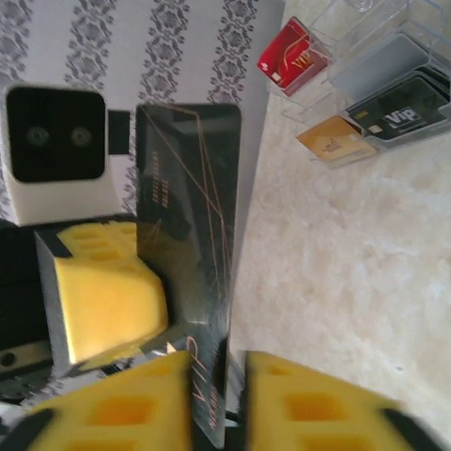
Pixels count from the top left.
1. With a reach of 90 centimeters from the fingertips, would the gripper be unable to touch the red card at <288, 61> without moving the arm? Reply YES or NO.
NO
2. Compared with the red card at <288, 61>, is the black card at <406, 107> on the right or the left in the picture?
right
3. Should the gripper move down or up in the image to stay away from the black card at <406, 107>?
down
